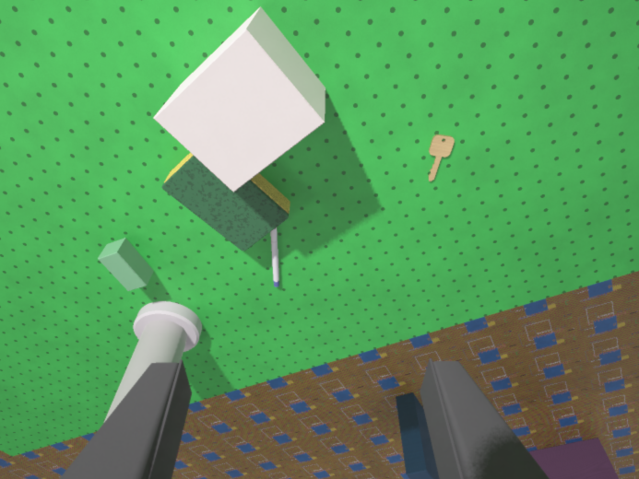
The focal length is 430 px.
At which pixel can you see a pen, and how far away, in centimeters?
[275, 257], 52.9 centimeters

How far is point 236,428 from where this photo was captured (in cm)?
261.7

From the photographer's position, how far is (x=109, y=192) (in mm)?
484

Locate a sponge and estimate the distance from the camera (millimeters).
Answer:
(227, 206), 456 millimeters

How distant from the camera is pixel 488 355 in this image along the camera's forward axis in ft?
7.039

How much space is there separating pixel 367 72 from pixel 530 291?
1.195 ft

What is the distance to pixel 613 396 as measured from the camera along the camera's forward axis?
2348 mm

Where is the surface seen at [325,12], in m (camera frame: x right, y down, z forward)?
(0.006, -0.194, 0.369)

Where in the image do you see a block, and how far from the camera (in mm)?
(125, 264), 512 mm

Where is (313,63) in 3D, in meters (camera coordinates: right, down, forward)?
(-0.005, -0.161, 0.395)

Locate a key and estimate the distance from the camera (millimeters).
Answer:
[439, 151], 443 millimeters

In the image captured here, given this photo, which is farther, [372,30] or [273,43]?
[372,30]

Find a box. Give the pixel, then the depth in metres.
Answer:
(245, 103), 0.334 metres

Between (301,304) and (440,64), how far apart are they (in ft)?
1.129

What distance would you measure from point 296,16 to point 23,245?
0.429 m

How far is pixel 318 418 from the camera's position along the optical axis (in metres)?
2.532

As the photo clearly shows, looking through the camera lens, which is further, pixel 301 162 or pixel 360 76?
pixel 301 162

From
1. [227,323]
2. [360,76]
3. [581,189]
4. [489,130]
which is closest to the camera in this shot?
[360,76]

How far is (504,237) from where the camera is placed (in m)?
0.513

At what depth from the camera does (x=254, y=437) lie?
105.28 inches

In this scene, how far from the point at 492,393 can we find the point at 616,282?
89.8 cm

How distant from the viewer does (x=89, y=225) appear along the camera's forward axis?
1.682ft
